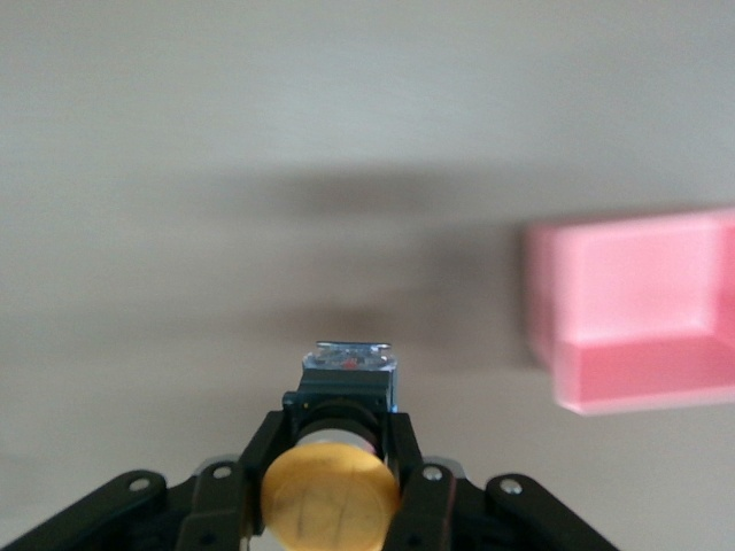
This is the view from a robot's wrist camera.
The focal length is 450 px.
Work out how far the point at (x=139, y=431) is from the camera's viewpoint. Give it in inches. Use a full sentence.
=> Looking through the camera, the point at (x=139, y=431) is about 13.3in away.
Quick sanity check: the point at (x=589, y=194) more than 30in out from the camera? Return a boolean.
=> false
If I drew a straight line from the point at (x=147, y=88) to the yellow button at (x=331, y=499), how long would it be, in inches? Use a full sentence.
=> The real-world distance between the point at (x=147, y=88) and the yellow button at (x=331, y=499) is approximately 10.7in.
Measure the point at (x=311, y=131) to the pink box at (x=637, y=303), straight line. Give it in inches. Use a full sentence.
=> distance from the point at (x=311, y=131) to the pink box at (x=637, y=303) is roughly 10.3in
Between the yellow button at (x=331, y=499) and the point at (x=434, y=234), how much farther out is the latter, in inches? Use a full sentence.
=> Along the depth axis, the point at (x=434, y=234) lies beyond the yellow button at (x=331, y=499) by 7.5in.
What distance is the point at (x=147, y=88) from the camera at, in inches? Use a full sentence.
=> The z-distance from the camera to the point at (x=147, y=88) is 10.9in.
whats closer to the camera the point at (x=311, y=131) or the point at (x=156, y=417)
Use a full sentence.
=> In the depth comparison of the point at (x=311, y=131) and the point at (x=156, y=417), the closer one is the point at (x=311, y=131).
How far into the scene is the pink box at (x=637, y=303), counting from the camera, in inches? Use a full sentence.
=> The estimated depth of the pink box at (x=637, y=303) from the camera is 12.6in.
